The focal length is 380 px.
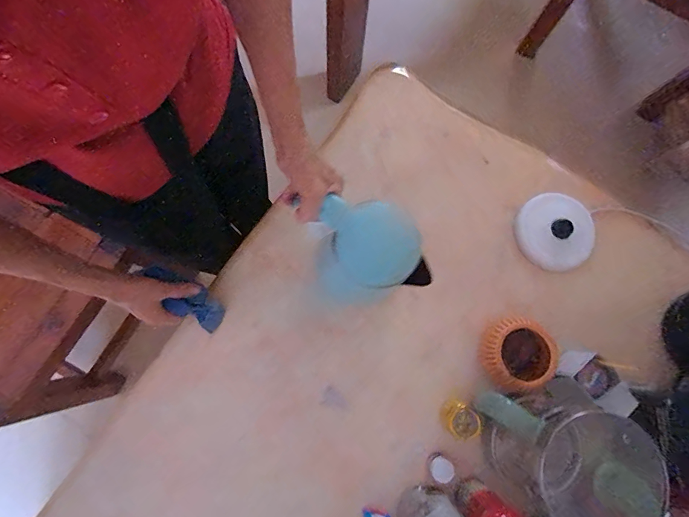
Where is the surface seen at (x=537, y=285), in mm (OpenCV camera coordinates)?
(338, 47, 664)

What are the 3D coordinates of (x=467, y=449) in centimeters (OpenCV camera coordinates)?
(19.4, 30.0, 59.5)

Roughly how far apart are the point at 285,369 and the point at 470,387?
304 mm

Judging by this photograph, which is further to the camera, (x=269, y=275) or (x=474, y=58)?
(x=474, y=58)

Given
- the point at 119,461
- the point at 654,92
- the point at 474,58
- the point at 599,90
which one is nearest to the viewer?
the point at 119,461

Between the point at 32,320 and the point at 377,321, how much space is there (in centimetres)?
74.6

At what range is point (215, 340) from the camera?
2.097 feet

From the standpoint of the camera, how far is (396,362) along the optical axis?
636 mm

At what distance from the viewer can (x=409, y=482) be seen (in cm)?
58.9

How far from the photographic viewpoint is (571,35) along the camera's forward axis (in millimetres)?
1598

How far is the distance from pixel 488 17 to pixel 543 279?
63.26 inches

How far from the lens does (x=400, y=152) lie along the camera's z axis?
2.386 feet

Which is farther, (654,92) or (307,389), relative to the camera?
(654,92)

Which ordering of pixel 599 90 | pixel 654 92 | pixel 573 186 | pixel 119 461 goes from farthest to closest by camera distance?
pixel 599 90 → pixel 654 92 → pixel 573 186 → pixel 119 461

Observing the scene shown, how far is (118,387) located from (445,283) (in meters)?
0.866

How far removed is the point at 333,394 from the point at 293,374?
0.240 ft

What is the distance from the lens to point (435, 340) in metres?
0.648

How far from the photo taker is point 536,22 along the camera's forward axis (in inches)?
66.13

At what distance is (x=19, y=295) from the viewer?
83.4 cm

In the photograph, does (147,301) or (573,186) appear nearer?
(147,301)

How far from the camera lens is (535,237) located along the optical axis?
26.98 inches

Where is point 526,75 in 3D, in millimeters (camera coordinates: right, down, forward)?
(827, -830, 1738)

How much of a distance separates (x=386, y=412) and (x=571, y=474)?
26.3 centimetres
